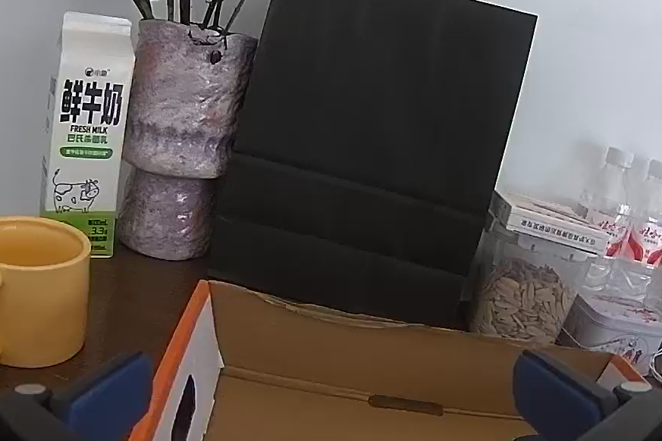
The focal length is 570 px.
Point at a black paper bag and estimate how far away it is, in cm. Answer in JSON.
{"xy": [376, 117], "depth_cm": 53.1}
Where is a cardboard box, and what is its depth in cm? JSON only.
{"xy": [318, 395], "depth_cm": 39.9}
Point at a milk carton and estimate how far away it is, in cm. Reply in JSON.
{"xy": [90, 86], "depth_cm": 47.7}
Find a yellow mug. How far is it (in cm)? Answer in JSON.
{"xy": [18, 309], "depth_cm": 31.8}
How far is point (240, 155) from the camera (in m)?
0.55
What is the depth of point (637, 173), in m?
0.61
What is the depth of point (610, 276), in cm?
61.1
